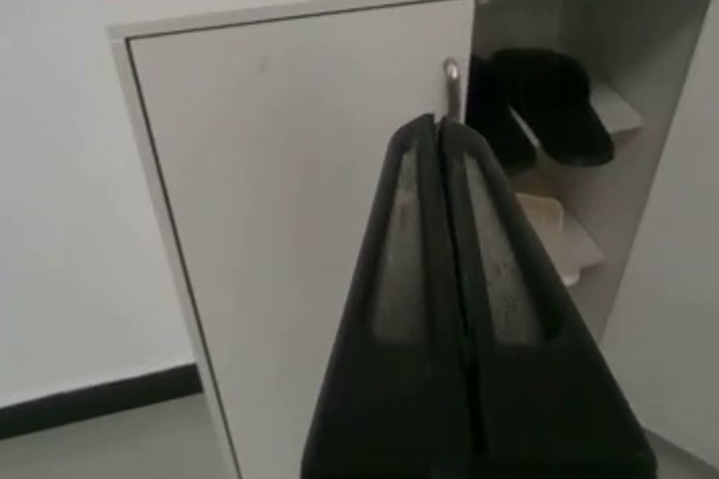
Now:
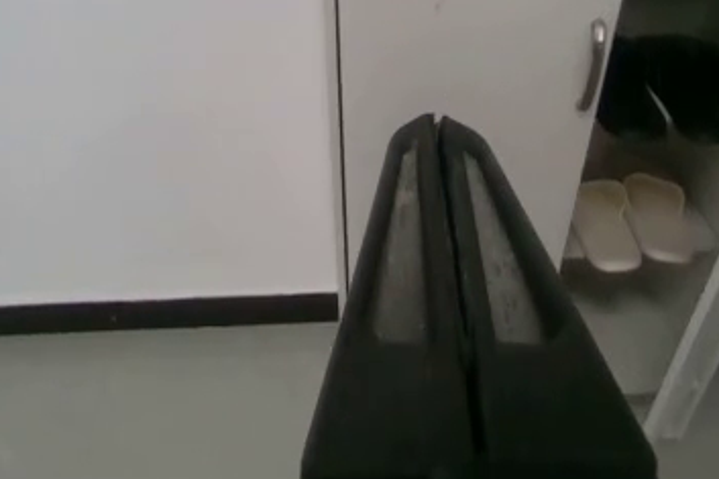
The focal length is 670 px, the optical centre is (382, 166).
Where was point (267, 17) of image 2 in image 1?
[79, 76]
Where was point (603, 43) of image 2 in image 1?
[459, 79]
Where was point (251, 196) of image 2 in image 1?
[96, 276]
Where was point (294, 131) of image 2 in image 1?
[135, 198]
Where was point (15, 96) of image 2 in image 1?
out of view
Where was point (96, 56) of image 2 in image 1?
out of view
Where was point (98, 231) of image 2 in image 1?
out of view
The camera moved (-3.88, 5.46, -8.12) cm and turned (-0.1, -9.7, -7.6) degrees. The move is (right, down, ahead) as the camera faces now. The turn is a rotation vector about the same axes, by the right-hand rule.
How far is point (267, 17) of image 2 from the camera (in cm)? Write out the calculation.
Same point in image 1: (79, 76)
Lens distortion: small
Without the rotation = (79, 76) rotated by (0.1, 9.7, 7.6) degrees = (220, 50)
Parallax in x = 220 - 267 = -47 px
Pixels from centre = 220 - 382 = -162 px
Depth = (focal length · move right - pixels from centre · move ahead) / parallax = (670 · (-3.88) - (-162) · (-8.12)) / (-47) = (-2599.6 - 1315.44) / (-47) = -3915.04 / (-47) = 83.3 cm
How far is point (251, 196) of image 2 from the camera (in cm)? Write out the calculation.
Same point in image 1: (96, 276)
Lens distortion: small
Without the rotation = (96, 276) rotated by (0.1, 9.7, 7.6) degrees = (211, 239)
Parallax in y = 239 - 196 = 43 px
Pixels from centre = 239 - 166 = 73 px
Depth = (focal length · move down - pixels from centre · move ahead) / parallax = (670 · 5.46 - 73 · (-8.12)) / 43 = (3658.2 - (-592.76)) / 43 = 4250.96 / 43 = 98.9 cm
